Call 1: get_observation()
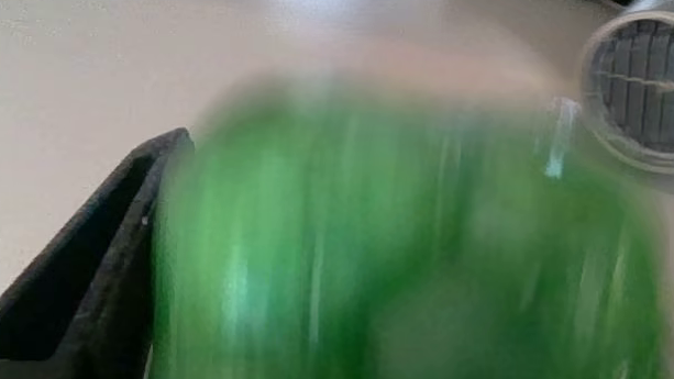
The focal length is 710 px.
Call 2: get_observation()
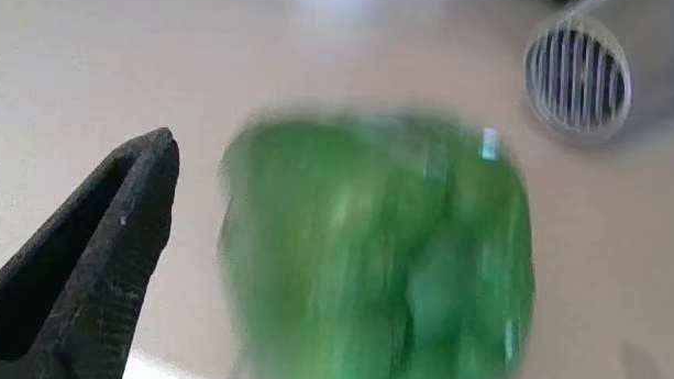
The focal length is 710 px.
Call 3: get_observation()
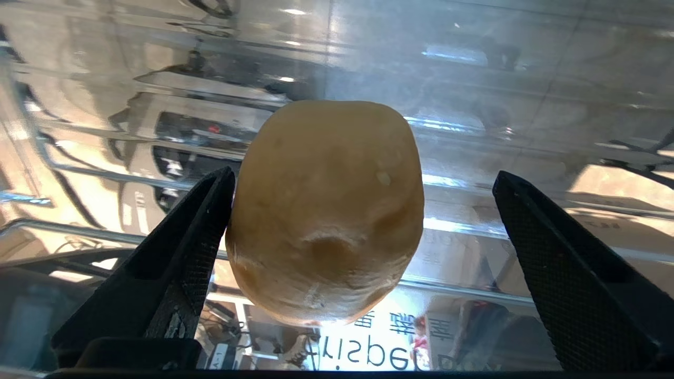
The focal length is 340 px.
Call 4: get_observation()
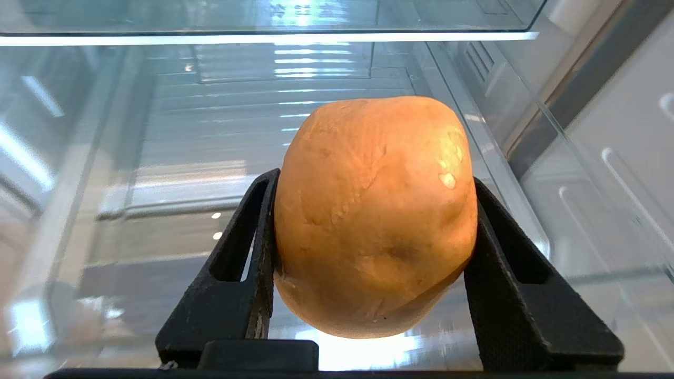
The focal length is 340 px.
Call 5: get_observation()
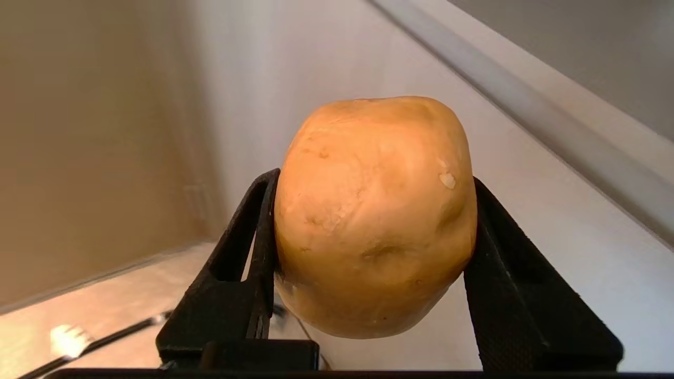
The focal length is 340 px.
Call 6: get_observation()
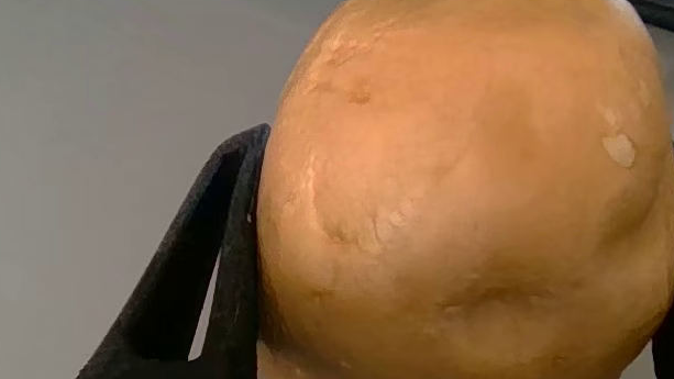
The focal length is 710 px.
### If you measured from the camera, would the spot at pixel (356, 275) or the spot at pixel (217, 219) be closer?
The spot at pixel (356, 275)

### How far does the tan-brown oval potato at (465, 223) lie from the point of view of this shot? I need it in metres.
0.082 m

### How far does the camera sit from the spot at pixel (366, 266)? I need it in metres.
0.087 m

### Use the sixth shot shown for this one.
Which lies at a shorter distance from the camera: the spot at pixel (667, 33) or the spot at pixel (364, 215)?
The spot at pixel (364, 215)

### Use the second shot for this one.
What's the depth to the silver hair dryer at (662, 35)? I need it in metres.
0.287 m

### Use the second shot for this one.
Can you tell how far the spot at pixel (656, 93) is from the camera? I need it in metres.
0.289 m

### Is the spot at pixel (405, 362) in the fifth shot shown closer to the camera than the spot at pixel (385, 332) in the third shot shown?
No

